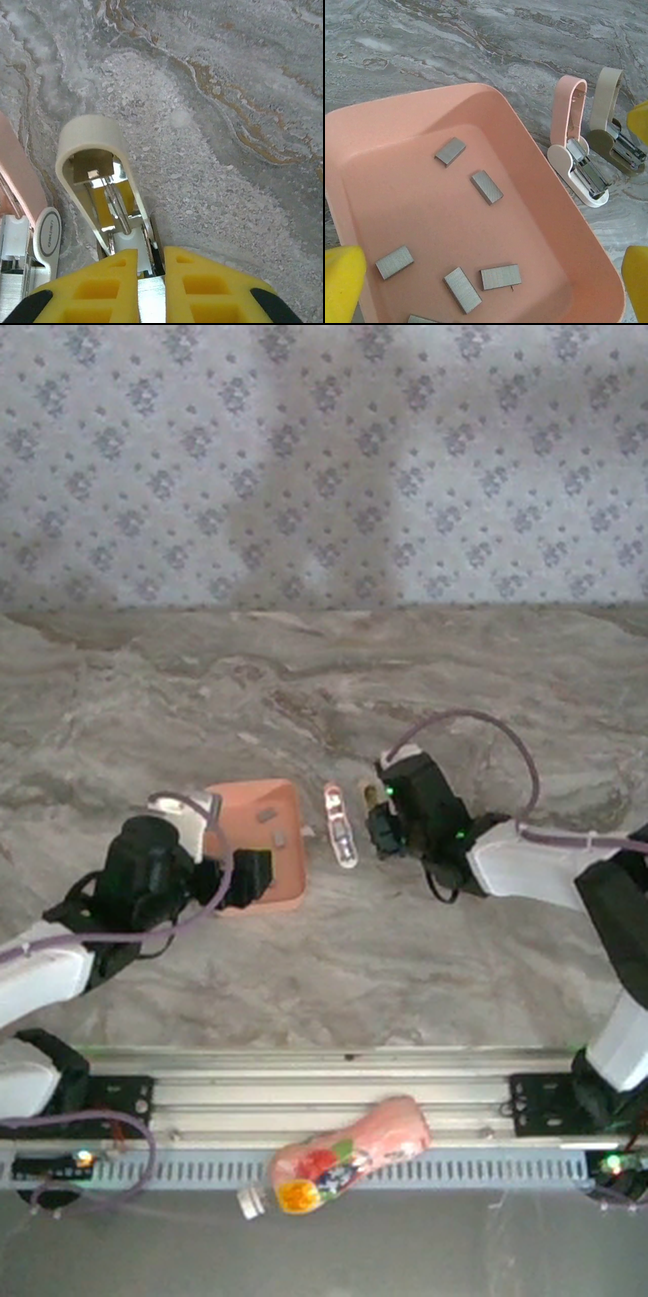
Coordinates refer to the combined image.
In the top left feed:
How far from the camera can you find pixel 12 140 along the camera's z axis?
95 millimetres

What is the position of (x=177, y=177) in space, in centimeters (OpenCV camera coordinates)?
(0.9, 0.9, 14.3)

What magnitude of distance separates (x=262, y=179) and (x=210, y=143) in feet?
0.110

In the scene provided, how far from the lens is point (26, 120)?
157 mm

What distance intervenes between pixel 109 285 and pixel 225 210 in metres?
0.082

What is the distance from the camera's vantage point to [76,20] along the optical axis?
18.1 cm

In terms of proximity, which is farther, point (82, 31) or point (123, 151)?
point (82, 31)

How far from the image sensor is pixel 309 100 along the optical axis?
0.155 m

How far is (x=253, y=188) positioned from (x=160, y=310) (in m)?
0.075

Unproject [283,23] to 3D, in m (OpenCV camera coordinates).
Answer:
(0.078, -0.089, 0.173)

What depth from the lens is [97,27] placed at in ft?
0.584

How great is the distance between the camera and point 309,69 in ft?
0.530

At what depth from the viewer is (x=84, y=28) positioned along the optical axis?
178mm

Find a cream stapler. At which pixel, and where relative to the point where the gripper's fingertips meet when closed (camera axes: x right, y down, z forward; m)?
(94, 138), offset (-0.016, -0.042, -0.018)

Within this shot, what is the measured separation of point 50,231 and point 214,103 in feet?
0.371

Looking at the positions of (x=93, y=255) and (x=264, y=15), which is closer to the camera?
(x=93, y=255)

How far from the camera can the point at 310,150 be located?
5.73 inches

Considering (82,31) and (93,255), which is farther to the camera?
(82,31)
